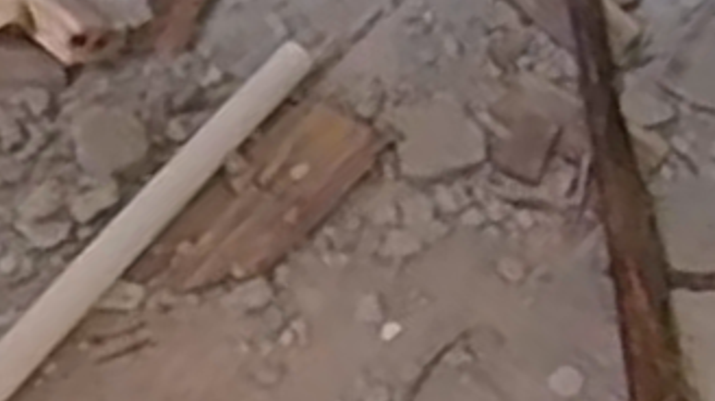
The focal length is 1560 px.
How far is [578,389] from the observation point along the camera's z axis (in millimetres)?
706

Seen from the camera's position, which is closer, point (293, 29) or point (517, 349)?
point (517, 349)

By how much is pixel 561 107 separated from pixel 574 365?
16.2 centimetres

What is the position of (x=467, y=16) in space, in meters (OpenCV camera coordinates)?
(0.062, -0.104, 0.878)

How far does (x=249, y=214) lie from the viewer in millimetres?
777

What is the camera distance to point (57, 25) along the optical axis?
32.82 inches

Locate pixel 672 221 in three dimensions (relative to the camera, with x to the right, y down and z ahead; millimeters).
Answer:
(156, 10, 763)

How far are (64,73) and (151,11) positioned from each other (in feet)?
0.221

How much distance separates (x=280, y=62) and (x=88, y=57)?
100 millimetres

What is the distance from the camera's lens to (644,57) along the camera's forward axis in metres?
0.848

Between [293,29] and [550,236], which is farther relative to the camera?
[293,29]

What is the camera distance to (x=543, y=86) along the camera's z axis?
32.73 inches

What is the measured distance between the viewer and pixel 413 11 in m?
0.884

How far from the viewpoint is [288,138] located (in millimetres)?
809

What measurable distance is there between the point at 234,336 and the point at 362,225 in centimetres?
8.6

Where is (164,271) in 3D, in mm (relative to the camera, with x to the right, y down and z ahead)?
(-91, 34, 758)

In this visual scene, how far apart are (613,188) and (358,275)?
0.136 metres

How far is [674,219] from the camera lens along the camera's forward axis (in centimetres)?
76.5

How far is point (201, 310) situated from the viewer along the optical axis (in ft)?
2.439

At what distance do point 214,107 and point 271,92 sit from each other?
0.031 m
